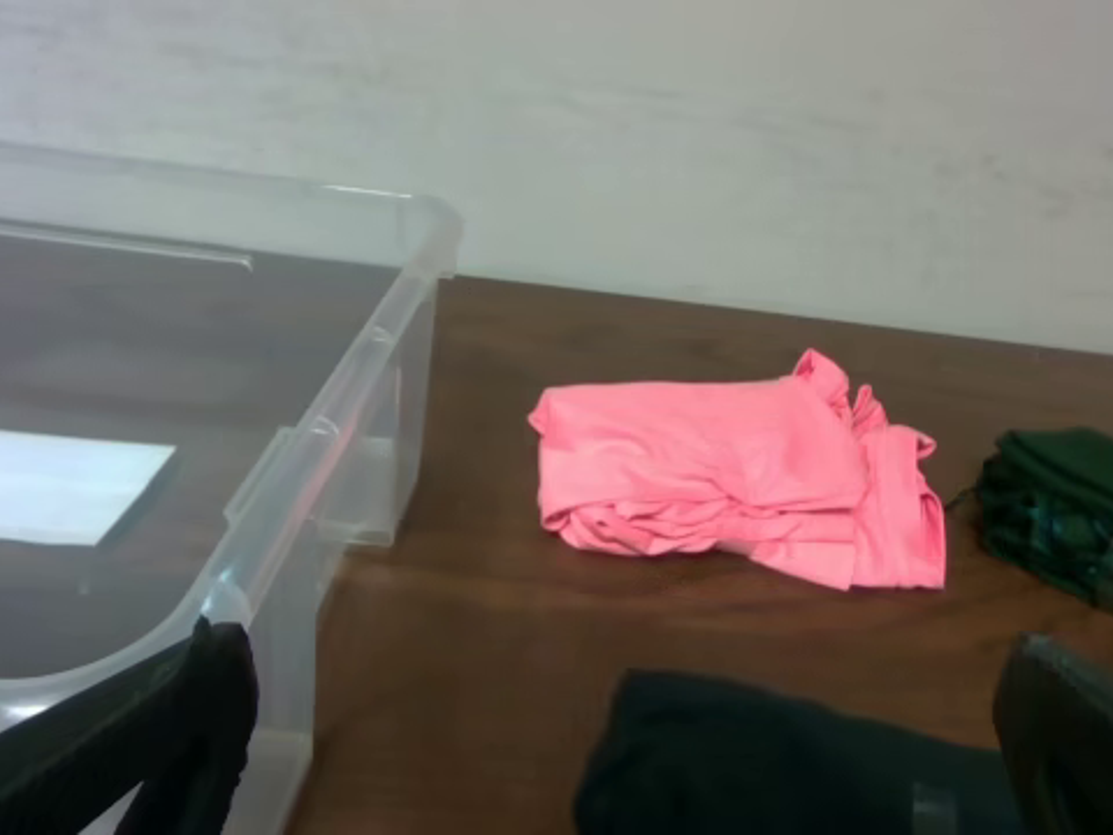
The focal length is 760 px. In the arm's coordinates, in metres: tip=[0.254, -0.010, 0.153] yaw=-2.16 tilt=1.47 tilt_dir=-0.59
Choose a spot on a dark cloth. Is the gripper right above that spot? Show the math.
Dark cloth: at (726, 757)
Where the gripper would land: below the image
Gap right in the image ≈ 0.045 m
Gap up in the image ≈ 0.093 m
Image right, in the arm's axes = (cos(yaw), sin(yaw)) = (cos(-2.16), sin(-2.16)) = (-0.556, -0.831)
Image up, in the arm's axes = (-sin(yaw), cos(yaw)) = (0.831, -0.556)
Move = gap right · image right + gap up · image up = 0.045 · (-0.556, -0.831) + 0.093 · (0.831, -0.556) = (0.052, -0.089) m
Goal = tip + move = (0.254, -0.010) + (0.052, -0.089) = (0.306, -0.099) m
Distance to move = √(0.052² + (-0.089)²) = 0.103 m
Lined up (within 0.02 m)? 0.103 ≥ 0.02, so no
